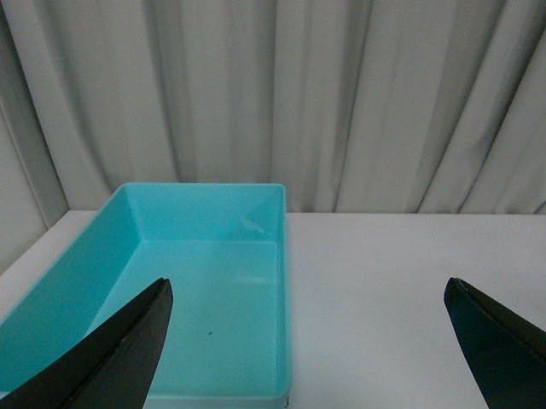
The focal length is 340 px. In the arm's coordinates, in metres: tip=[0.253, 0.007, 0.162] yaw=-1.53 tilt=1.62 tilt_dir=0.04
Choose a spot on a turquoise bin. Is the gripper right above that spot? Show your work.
Turquoise bin: at (200, 187)
Where the gripper would land: below the image
Gap right in the image ≈ -0.112 m
Gap up in the image ≈ 0.385 m
Image right, in the arm's axes = (cos(yaw), sin(yaw)) = (cos(-1.53), sin(-1.53)) = (0.041, -0.999)
Image up, in the arm's axes = (-sin(yaw), cos(yaw)) = (0.999, 0.041)
Move = gap right × image right + gap up × image up = -0.112 × (0.041, -0.999) + 0.385 × (0.999, 0.041) = (0.380, 0.128) m
Goal = tip + move = (0.253, 0.007) + (0.380, 0.128) = (0.633, 0.135) m
Length of the move = √(0.380² + 0.128²) = 0.401 m
Lined up (within 0.02 m)? 0.401 ≥ 0.02, so no
